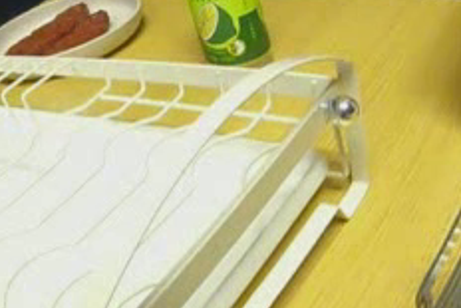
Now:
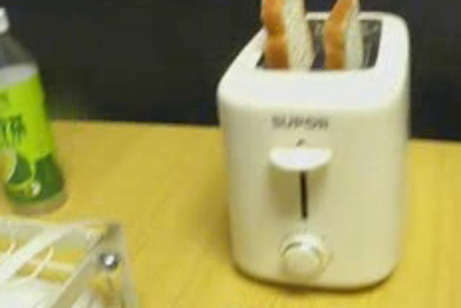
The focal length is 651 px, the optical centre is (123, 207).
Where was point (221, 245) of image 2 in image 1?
[456, 108]
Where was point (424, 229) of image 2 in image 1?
out of view
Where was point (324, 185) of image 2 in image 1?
out of view
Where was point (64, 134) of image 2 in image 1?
out of view
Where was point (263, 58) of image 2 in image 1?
out of view
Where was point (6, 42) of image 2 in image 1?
out of view
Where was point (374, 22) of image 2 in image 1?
out of view
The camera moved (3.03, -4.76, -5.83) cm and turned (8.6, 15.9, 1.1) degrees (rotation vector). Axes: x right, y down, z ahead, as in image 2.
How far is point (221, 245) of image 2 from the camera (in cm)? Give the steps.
In image 1: (456, 108)
Lens distortion: too large to triangulate
Depth by eye ≈ 52.9 cm
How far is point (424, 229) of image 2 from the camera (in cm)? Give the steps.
In image 1: out of view, so can't triangulate
Depth by eye ≈ 49.4 cm
